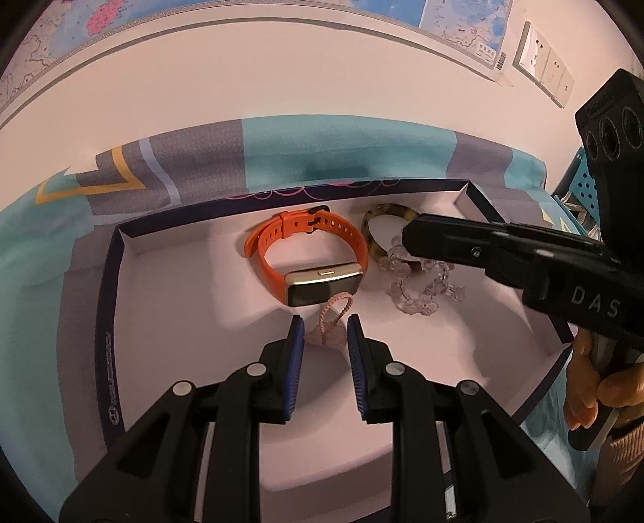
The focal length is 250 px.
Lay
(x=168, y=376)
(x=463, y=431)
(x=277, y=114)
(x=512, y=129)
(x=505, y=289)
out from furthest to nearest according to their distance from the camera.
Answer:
(x=512, y=129), (x=277, y=114), (x=505, y=289), (x=168, y=376), (x=463, y=431)

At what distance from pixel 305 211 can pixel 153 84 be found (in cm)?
16.9

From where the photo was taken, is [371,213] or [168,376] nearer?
[168,376]

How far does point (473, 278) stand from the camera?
0.171 m

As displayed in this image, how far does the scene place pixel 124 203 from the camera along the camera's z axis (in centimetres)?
17.3

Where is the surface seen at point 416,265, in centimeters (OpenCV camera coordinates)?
(6.3, 0.3, 16.0)

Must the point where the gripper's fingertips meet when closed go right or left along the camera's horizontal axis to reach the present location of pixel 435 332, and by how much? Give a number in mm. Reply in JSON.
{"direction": "right", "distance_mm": 70}

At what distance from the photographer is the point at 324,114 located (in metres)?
0.206

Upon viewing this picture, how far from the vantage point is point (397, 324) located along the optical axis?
14.0 cm

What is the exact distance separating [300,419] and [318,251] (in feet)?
0.338

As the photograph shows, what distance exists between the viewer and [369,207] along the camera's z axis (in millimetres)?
185

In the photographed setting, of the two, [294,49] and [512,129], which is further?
[512,129]

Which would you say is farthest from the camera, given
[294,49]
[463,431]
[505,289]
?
[505,289]

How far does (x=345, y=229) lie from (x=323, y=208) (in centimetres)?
2.1

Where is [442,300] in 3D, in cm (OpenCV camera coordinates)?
(8.1, 2.8, 15.4)

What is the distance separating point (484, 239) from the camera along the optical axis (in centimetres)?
8.8

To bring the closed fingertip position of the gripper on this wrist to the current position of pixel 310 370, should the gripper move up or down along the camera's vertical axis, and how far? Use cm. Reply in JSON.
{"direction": "down", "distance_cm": 2.2}

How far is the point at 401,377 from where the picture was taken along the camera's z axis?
0.237ft

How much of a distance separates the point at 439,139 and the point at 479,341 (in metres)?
0.230

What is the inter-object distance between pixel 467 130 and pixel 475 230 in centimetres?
27.5

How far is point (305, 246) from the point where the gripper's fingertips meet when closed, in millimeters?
55

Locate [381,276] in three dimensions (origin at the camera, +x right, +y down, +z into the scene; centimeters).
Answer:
(3.7, 1.0, 15.8)

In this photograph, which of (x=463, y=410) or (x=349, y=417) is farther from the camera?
(x=349, y=417)

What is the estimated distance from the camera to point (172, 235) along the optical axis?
13.9cm

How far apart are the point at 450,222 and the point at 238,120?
0.183m

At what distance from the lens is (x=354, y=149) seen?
22.4 centimetres

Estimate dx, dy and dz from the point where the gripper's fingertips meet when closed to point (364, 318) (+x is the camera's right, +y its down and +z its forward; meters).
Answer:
(0.023, -0.001, 0.009)
